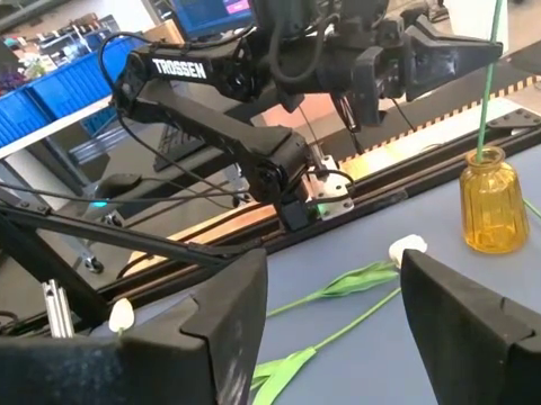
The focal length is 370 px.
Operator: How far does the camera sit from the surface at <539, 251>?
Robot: about 35.1 centimetres
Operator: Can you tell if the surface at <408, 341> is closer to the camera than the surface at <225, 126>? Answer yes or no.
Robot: yes
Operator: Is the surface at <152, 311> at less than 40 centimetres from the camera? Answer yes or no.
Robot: no
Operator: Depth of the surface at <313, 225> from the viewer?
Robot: about 53.8 centimetres
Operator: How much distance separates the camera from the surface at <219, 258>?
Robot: about 55.8 centimetres
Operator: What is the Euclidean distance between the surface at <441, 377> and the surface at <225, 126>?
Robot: about 46.0 centimetres
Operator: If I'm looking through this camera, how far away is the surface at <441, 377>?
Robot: about 7.7 centimetres
